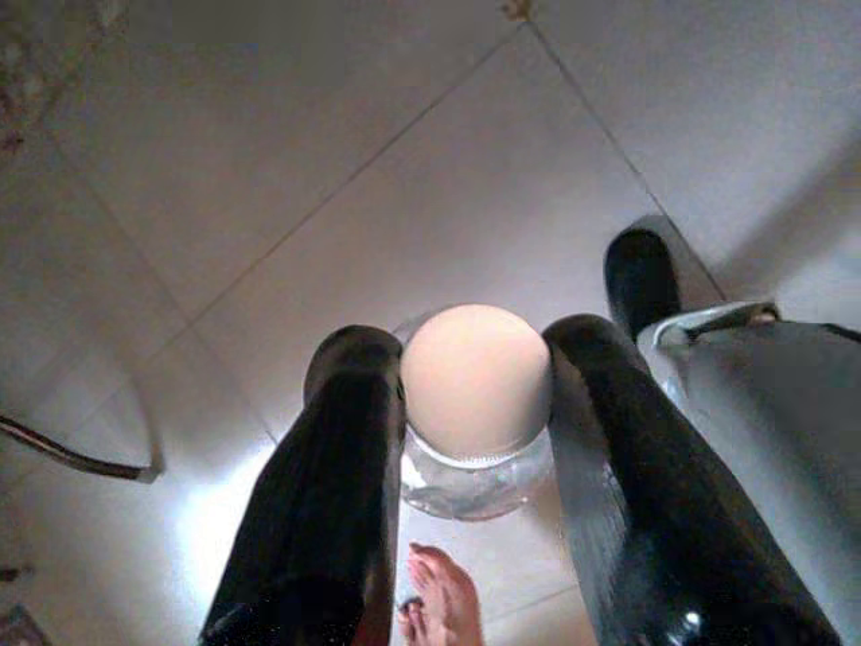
The pale round lid is approximately 2.4 centimetres in width.
The depth of the pale round lid is 8.8 centimetres.
